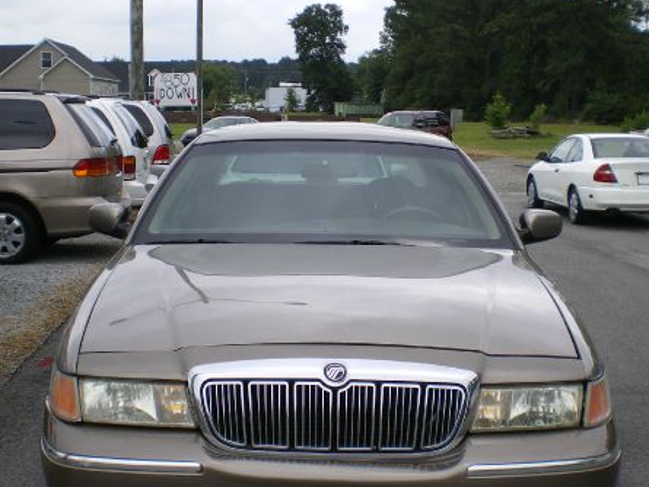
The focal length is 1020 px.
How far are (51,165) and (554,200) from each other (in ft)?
33.0

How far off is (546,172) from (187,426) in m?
16.3

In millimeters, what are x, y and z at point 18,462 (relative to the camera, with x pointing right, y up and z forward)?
(-1450, -1040, 4825)

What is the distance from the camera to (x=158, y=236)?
14.9 ft

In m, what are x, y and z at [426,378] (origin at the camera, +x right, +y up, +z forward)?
(0.31, -0.40, 3.03)

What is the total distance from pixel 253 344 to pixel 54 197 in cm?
845

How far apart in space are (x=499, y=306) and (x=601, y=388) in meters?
0.45

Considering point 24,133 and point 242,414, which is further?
point 24,133

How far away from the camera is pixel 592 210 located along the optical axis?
54.3ft

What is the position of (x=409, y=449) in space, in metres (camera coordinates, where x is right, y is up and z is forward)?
(0.26, -0.62, 3.05)

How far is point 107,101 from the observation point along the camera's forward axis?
14850mm

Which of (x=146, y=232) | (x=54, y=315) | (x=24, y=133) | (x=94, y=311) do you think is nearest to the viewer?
(x=94, y=311)

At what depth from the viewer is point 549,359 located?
10.6 ft

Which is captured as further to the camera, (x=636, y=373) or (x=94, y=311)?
(x=636, y=373)

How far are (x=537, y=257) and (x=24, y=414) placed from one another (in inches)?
318

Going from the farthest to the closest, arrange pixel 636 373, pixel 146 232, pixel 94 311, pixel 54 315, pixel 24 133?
pixel 24 133 > pixel 54 315 > pixel 636 373 > pixel 146 232 > pixel 94 311

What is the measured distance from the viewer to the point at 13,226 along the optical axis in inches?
438

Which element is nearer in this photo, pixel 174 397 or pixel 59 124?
pixel 174 397

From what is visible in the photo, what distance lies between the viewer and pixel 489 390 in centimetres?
310

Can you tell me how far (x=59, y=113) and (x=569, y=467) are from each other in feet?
30.8

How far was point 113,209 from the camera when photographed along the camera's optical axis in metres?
5.09

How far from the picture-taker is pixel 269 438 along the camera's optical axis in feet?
9.97

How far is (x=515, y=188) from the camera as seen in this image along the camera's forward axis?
24790 millimetres
